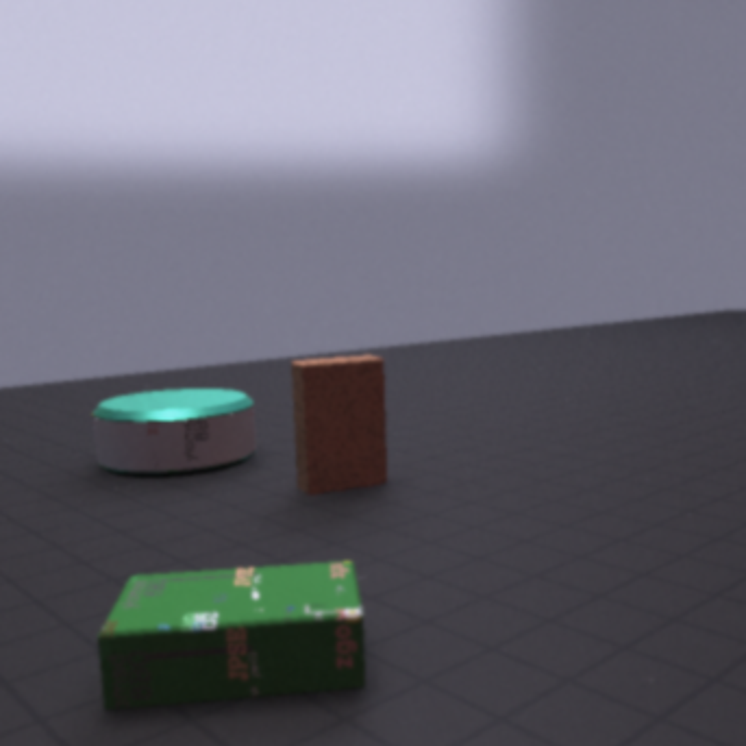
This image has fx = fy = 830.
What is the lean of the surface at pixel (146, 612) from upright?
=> 90°.
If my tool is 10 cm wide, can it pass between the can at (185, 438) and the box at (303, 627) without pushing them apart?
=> Yes.
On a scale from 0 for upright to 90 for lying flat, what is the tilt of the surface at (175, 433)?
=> 0°.
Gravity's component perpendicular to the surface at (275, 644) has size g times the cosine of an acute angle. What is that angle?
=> 90°.
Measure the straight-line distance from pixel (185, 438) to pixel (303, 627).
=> 24 cm.
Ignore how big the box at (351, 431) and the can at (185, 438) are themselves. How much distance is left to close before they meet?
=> 6 cm.
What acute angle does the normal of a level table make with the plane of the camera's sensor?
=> 7°.
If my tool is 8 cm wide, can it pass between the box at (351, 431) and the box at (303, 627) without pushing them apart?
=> Yes.
